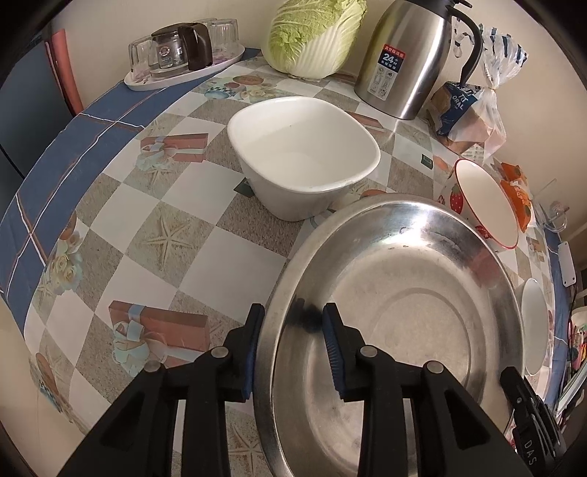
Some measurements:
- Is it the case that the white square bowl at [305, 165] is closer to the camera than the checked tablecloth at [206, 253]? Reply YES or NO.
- NO
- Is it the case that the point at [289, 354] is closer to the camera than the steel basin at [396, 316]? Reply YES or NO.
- YES
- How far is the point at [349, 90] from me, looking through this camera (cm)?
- I'd estimate 31.6 cm.
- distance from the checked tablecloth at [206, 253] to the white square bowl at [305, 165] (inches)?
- Straight line: 5.1 in.
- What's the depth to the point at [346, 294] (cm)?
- Estimated at 14.1 cm.
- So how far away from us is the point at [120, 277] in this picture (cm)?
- I'd estimate 15.0 cm.
